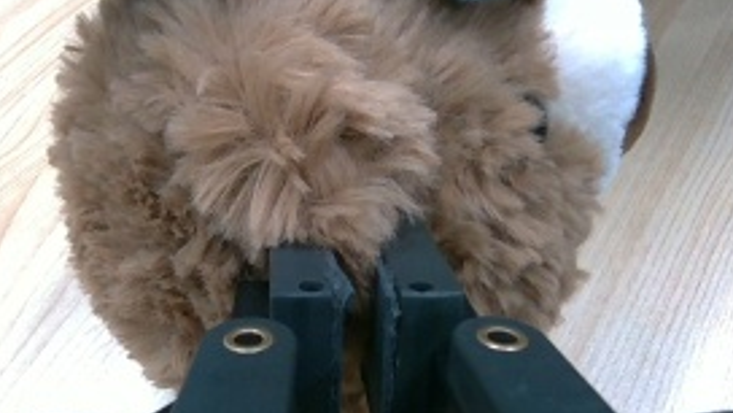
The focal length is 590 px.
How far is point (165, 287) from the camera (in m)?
0.11
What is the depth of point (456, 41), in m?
0.10
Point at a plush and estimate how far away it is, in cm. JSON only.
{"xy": [303, 103], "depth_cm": 9.6}
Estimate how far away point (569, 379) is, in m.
0.07
